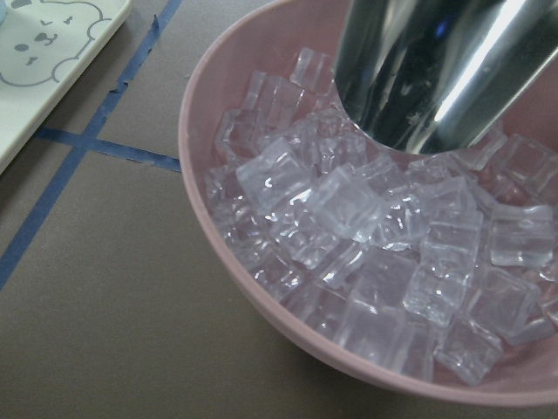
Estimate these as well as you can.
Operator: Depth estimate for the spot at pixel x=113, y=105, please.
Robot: 0.279 m
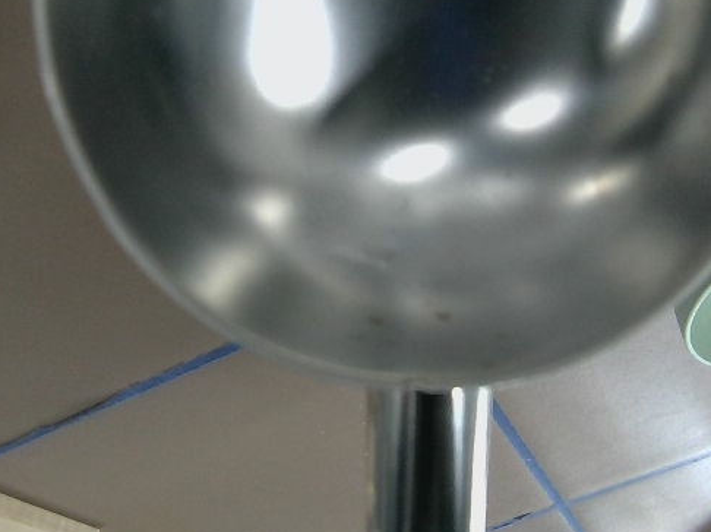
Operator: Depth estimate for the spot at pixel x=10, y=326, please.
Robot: 0.367 m
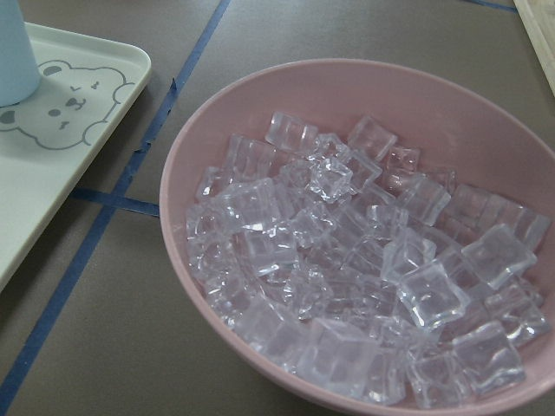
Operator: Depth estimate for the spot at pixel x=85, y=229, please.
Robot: 0.273 m
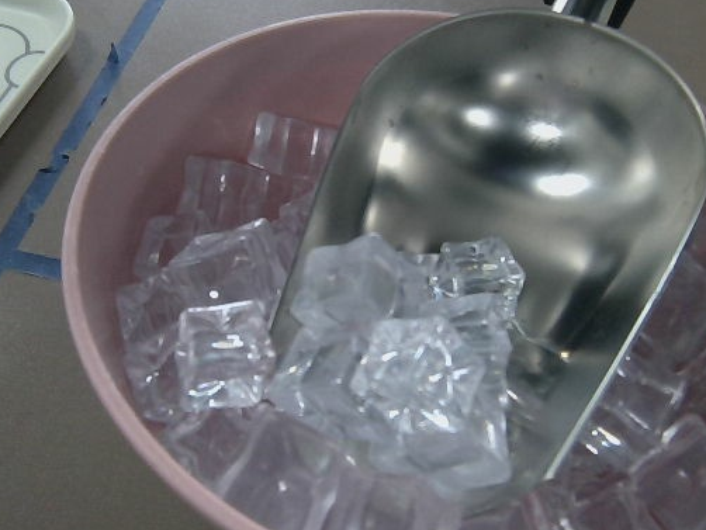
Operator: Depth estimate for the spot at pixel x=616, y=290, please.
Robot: 0.190 m
